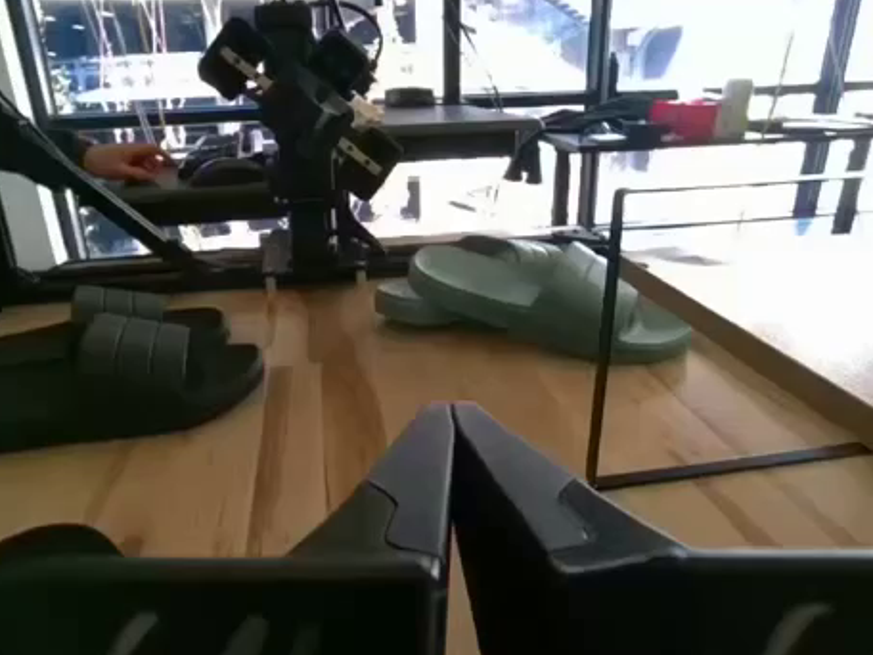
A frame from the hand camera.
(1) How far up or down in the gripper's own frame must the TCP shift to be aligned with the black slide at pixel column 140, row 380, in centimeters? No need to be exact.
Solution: 14 centimeters down.
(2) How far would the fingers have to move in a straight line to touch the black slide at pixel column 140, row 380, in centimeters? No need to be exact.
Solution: 39 centimeters.
